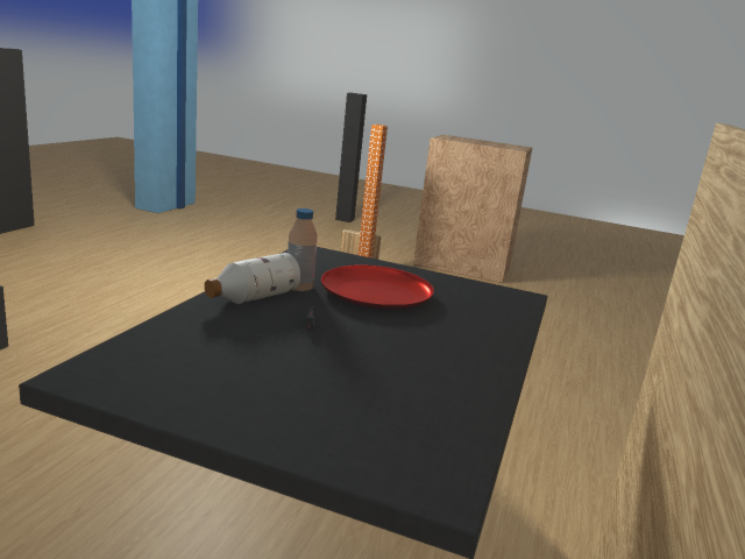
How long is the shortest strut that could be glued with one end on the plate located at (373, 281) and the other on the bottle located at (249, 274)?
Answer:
45 mm
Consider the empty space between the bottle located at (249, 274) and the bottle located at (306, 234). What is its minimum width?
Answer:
9 mm
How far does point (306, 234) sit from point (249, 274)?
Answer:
137 mm
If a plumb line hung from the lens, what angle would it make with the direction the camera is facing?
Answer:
71°
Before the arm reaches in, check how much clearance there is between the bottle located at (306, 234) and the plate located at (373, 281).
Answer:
14 mm
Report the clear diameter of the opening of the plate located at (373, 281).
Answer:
204 mm
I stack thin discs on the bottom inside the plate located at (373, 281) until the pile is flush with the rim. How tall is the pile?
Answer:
18 mm
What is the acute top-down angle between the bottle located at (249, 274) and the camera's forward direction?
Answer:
40°
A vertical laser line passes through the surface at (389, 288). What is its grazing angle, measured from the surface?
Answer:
90°
